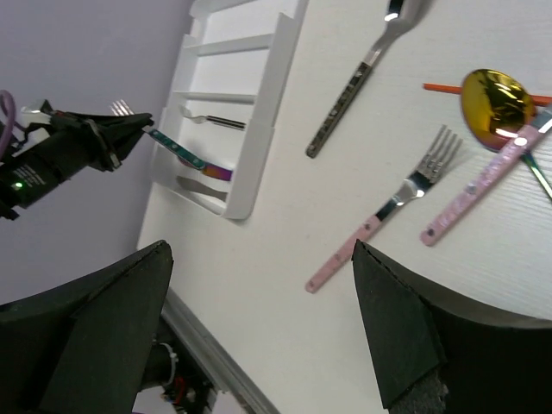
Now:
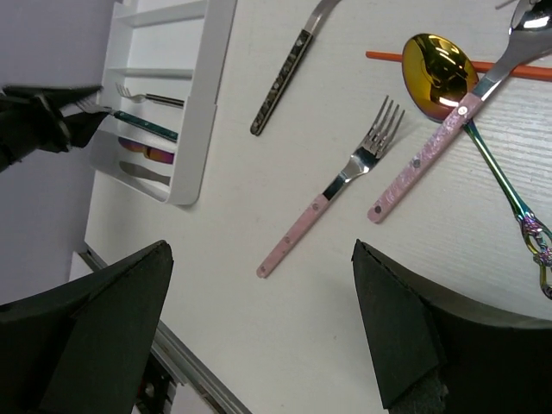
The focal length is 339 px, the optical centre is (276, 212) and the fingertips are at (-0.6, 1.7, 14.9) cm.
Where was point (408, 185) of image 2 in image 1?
[462, 210]
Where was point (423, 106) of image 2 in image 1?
[480, 136]
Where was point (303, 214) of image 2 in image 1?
[354, 233]
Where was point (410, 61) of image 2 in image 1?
[469, 94]
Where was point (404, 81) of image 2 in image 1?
[462, 112]
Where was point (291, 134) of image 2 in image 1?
[346, 157]
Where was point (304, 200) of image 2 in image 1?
[356, 220]
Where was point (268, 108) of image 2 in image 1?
[325, 132]
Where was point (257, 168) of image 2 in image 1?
[311, 188]
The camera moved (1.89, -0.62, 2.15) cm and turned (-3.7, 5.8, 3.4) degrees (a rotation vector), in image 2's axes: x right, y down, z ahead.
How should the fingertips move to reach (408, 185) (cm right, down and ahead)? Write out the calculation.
In image 1: (462, 210)
Lens distortion: small, but the parallax is too slight for a reliable depth
Depth ≈ 25.8 cm
Right of the camera = (x − centre x) × depth / focal length = (408 − 276) × 25.8 / 339 = 10.0 cm
Down from the camera = (y − centre y) × depth / focal length = (185 − 212) × 25.8 / 339 = -2.1 cm
Offset = (right, down, depth) − fingertips = (10.0, -2.1, 25.8) − (-0.6, 1.7, 14.9) = (10.6, -3.8, 10.9) cm
If I closed now, would that point be between the fingertips? no
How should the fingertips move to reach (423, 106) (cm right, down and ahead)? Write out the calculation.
In image 1: (480, 136)
Lens distortion: small, but the parallax is too slight for a reliable depth
Depth ≈ 24.6 cm
Right of the camera = (x − centre x) × depth / focal length = (423 − 276) × 24.6 / 339 = 10.7 cm
Down from the camera = (y − centre y) × depth / focal length = (106 − 212) × 24.6 / 339 = -7.7 cm
Offset = (right, down, depth) − fingertips = (10.7, -7.7, 24.6) − (-0.6, 1.7, 14.9) = (11.3, -9.4, 9.7) cm
If I closed now, would that point be between the fingertips? no
